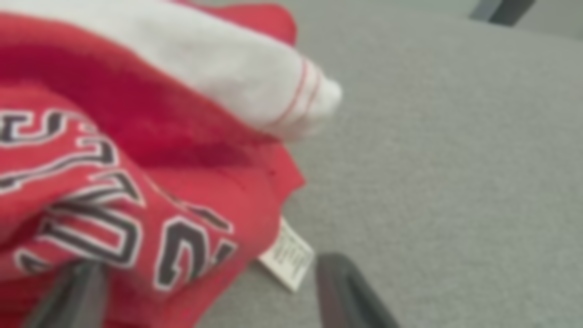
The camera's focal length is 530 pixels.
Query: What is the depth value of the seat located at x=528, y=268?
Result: Approximately 309 mm.
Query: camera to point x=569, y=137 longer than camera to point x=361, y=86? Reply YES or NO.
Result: YES
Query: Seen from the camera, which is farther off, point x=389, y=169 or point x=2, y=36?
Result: That would be point x=389, y=169.
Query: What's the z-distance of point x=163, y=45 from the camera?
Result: 129 mm from the camera.
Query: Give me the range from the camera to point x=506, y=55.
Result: 501 mm from the camera.
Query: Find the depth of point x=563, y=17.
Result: About 2110 mm.
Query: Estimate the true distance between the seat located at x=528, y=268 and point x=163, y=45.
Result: I get 254 mm.
